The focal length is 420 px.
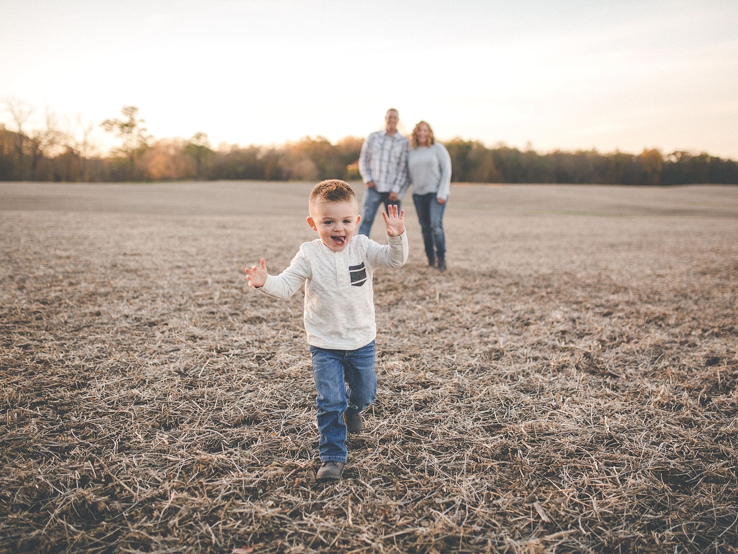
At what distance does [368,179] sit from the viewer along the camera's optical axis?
7039 mm

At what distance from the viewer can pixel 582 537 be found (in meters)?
1.91

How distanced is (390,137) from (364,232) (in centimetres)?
158

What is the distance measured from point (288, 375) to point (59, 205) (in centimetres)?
1917

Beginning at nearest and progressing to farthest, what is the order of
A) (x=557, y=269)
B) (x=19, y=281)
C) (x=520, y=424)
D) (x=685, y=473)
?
(x=685, y=473) < (x=520, y=424) < (x=19, y=281) < (x=557, y=269)

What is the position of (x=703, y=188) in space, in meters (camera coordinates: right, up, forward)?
(30.12, 7.97, 37.84)

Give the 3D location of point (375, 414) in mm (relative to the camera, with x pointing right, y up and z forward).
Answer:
(42, -938, 2900)

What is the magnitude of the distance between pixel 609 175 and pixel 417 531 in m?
74.0

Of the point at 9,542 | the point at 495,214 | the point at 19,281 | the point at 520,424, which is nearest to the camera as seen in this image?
the point at 9,542

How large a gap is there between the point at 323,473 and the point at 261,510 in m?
0.35

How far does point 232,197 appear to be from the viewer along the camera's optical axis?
92.7 ft

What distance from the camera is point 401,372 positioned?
3.50m

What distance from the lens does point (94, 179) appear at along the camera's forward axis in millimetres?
52072

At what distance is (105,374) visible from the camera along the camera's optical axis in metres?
3.33

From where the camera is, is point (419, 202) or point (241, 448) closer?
point (241, 448)

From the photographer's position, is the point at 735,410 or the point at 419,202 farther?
the point at 419,202

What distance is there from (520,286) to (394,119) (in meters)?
3.27

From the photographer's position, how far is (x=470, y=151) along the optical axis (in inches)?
2565

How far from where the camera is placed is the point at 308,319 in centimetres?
250

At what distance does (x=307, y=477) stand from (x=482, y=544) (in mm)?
924

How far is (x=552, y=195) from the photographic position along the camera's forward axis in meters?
32.3

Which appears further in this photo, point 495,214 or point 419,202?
point 495,214

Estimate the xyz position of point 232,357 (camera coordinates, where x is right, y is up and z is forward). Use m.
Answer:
(-1.19, -0.70, 3.71)
